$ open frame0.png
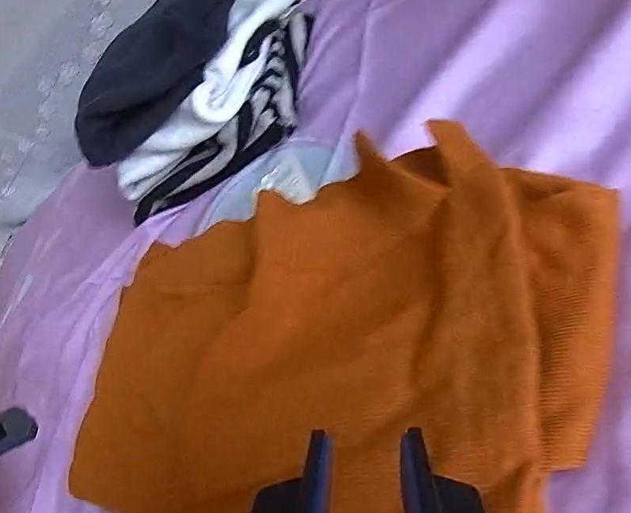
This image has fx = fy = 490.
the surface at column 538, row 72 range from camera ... 25cm
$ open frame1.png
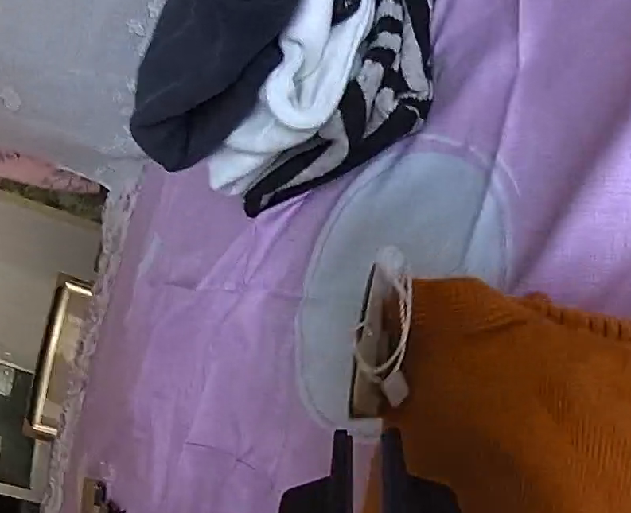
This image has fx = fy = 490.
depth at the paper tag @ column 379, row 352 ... 14cm
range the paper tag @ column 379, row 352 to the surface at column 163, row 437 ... 35cm
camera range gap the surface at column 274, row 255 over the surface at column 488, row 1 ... 12cm
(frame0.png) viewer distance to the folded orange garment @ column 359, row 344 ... 21cm
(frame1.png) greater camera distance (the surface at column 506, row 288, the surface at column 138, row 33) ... the surface at column 138, row 33
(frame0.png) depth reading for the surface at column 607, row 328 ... 15cm
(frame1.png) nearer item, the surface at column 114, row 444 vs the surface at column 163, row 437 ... the surface at column 163, row 437
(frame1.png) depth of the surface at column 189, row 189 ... 60cm
